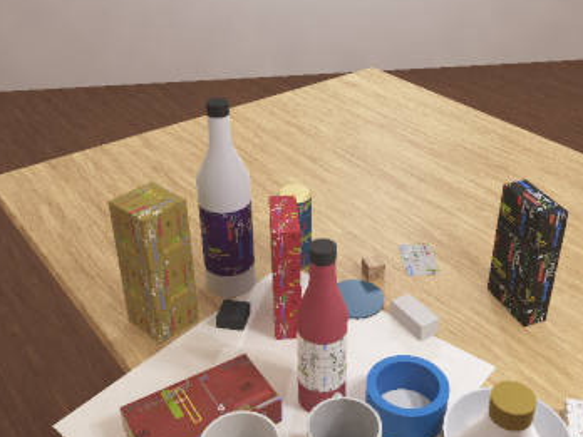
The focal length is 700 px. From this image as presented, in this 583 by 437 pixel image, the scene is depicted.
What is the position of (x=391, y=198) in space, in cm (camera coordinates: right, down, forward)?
(18.6, -3.7, 129.6)

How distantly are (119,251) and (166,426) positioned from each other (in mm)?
253

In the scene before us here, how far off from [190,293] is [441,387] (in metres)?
0.367

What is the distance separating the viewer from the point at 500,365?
3.038 ft

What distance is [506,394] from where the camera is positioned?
472 mm

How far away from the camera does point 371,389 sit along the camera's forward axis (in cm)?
83.1

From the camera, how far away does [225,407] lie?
2.710 ft

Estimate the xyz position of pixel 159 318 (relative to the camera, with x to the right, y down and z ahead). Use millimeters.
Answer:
(-177, 136, 956)

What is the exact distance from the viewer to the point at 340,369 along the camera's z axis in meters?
0.832

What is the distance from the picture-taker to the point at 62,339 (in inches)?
77.38

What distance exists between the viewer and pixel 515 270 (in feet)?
3.210

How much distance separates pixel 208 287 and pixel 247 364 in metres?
0.211

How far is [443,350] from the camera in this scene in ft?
3.119

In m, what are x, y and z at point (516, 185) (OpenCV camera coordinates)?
(0.314, -0.046, 0.959)

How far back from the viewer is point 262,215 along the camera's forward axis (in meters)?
1.254
